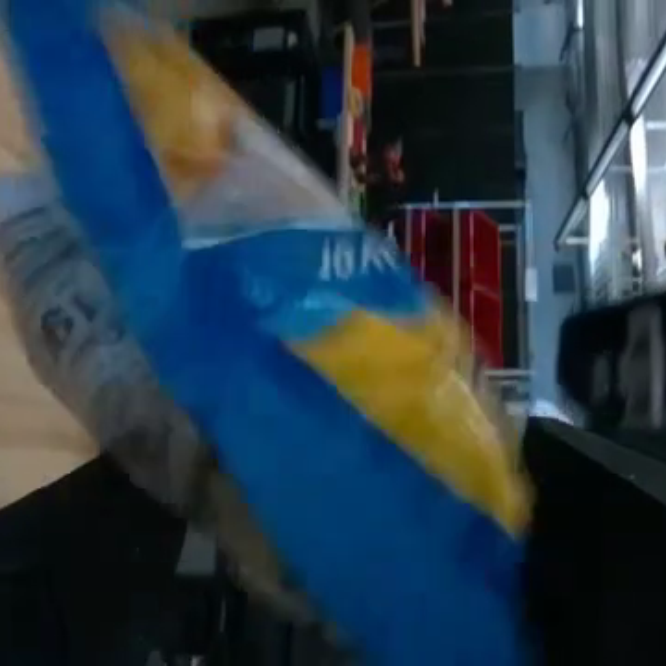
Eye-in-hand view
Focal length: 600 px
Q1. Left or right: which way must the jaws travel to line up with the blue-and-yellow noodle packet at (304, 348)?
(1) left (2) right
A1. (1)

